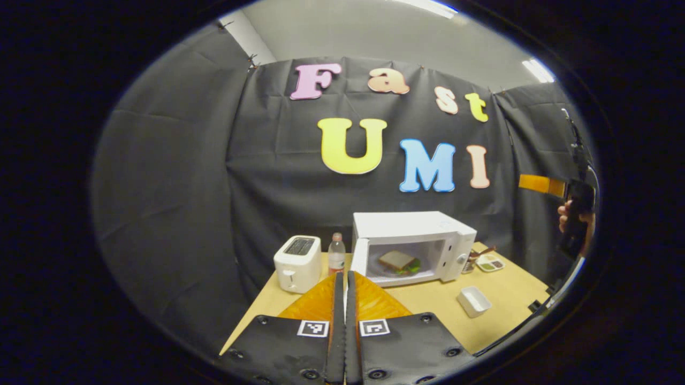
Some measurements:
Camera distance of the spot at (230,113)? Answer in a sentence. Looking through the camera, the spot at (230,113) is about 70.5cm away.
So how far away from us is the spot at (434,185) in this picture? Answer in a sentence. The spot at (434,185) has a depth from the camera of 88.1cm.
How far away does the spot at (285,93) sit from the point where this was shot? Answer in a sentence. From the viewpoint of this photo, the spot at (285,93) is 79.1cm away.
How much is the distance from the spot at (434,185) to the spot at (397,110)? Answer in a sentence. The distance from the spot at (434,185) to the spot at (397,110) is 53.4cm.
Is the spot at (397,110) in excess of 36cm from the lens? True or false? True.
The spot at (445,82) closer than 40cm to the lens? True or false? False.
